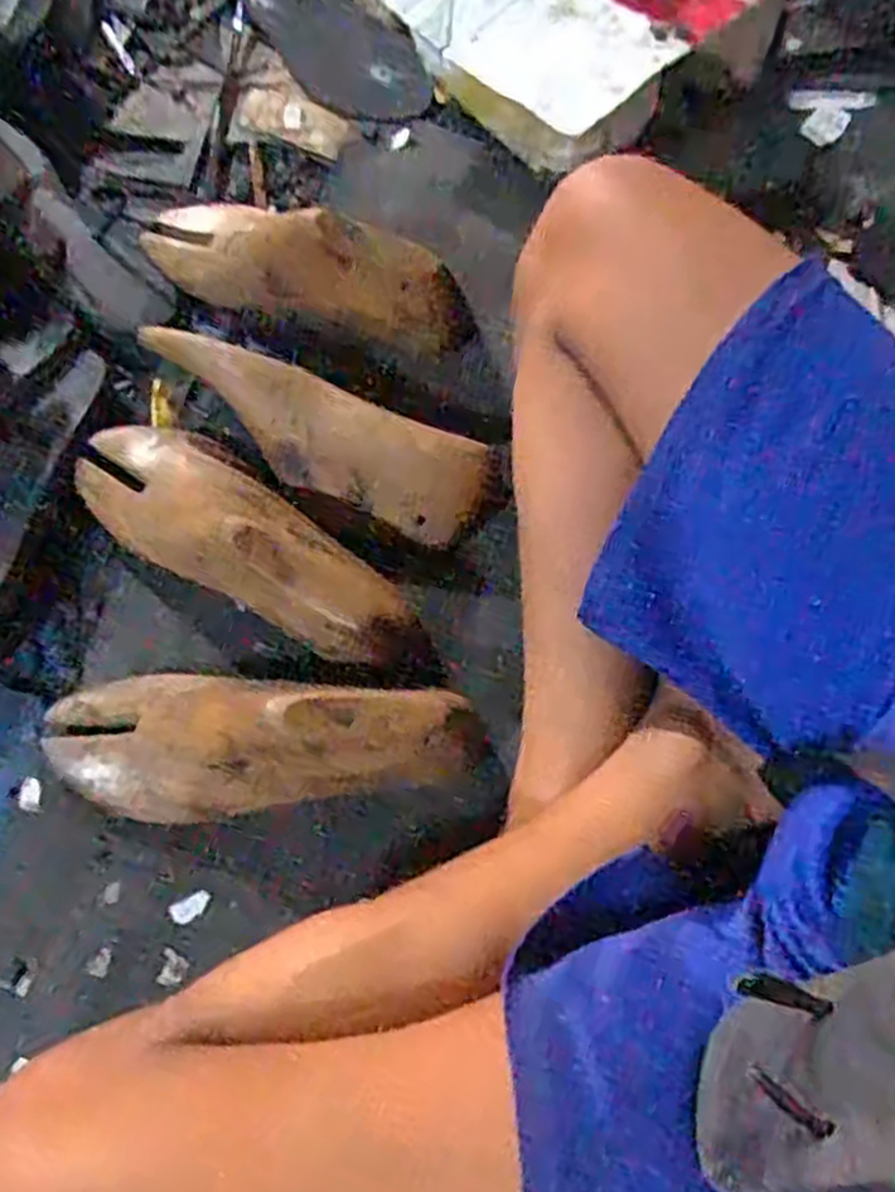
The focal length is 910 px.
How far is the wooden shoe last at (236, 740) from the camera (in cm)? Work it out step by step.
Edges: (41, 745), (484, 745)
True size ≈ 24.5 cm
Size in pixels = 484 − 41 = 443 px
Depth = focal length × true size ÷ size in pixels = 910 × 24.5 ÷ 443 = 50.3 cm
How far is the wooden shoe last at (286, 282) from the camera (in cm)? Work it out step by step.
Edges: (140, 235), (474, 324)
True size ≈ 22.6 cm
Size in pixels = √((474 − 140)² + (324 − 235)²) = 346 px
Depth = focal length × true size ÷ size in pixels = 910 × 22.6 ÷ 346 = 59.4 cm
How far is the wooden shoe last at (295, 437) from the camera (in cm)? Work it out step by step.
Edges: (141, 343), (495, 490)
True size ≈ 23.1 cm
Size in pixels = √((495 − 141)² + (490 − 343)²) = 383 px
Depth = focal length × true size ÷ size in pixels = 910 × 23.1 ÷ 383 = 54.9 cm
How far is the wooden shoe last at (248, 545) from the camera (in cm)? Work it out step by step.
Edges: (80, 459), (422, 642)
True size ≈ 23.3 cm
Size in pixels = √((422 − 80)² + (642 − 459)²) = 388 px
Depth = focal length × true size ÷ size in pixels = 910 × 23.3 ÷ 388 = 54.6 cm
